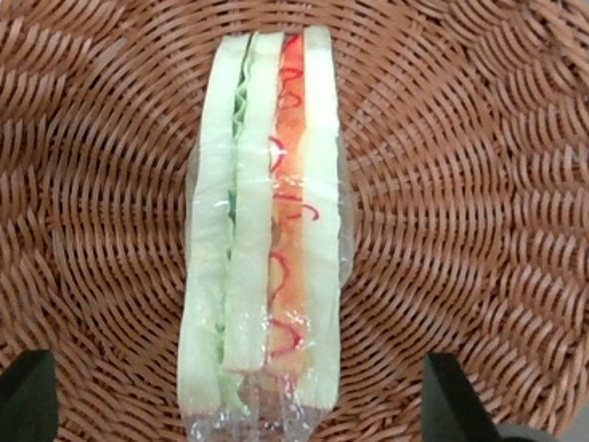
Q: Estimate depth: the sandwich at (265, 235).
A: It's 7.7 in away.
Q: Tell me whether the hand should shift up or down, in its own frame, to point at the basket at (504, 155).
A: In the gripper's frame, pointing straight at the basket at (504, 155) requires the gripper to move up.
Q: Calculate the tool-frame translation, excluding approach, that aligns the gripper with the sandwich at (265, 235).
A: You'd move 0.2 in to the right and 0.9 in up.
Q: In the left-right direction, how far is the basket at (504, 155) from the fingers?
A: It comes to 4.4 in to the right.
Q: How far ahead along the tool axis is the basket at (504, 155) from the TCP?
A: About 5.0 in along the axis.
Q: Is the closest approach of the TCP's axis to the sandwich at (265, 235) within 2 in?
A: yes
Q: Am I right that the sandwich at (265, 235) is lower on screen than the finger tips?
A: No.
